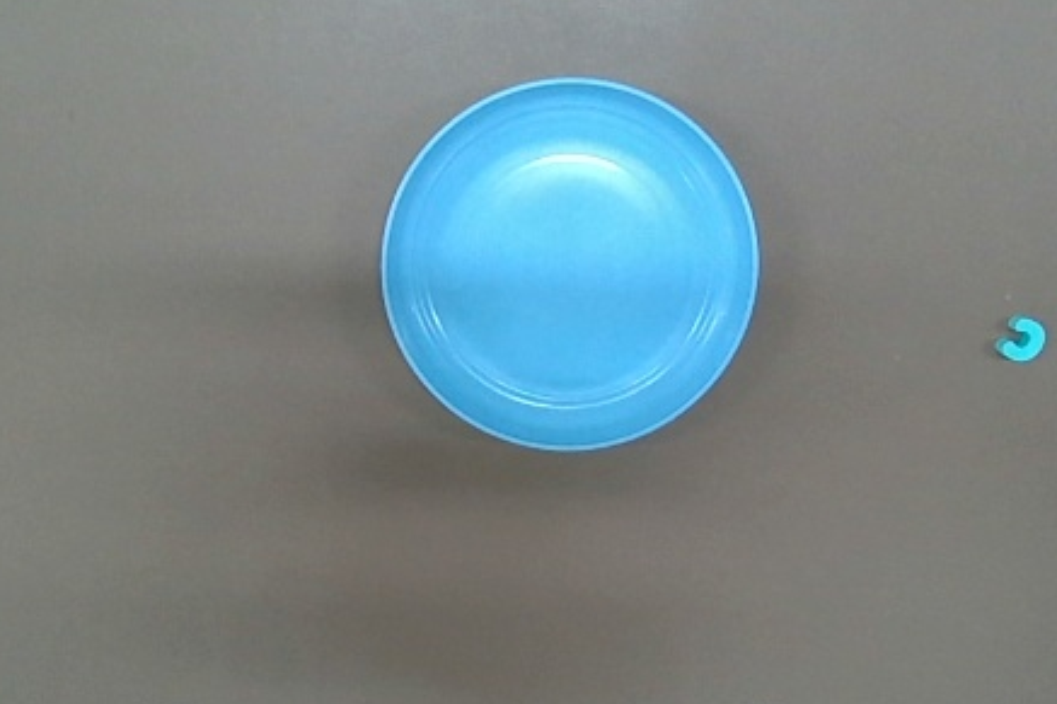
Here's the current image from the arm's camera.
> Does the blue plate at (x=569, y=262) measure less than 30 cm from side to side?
yes
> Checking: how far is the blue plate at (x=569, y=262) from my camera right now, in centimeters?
approx. 50.9 cm
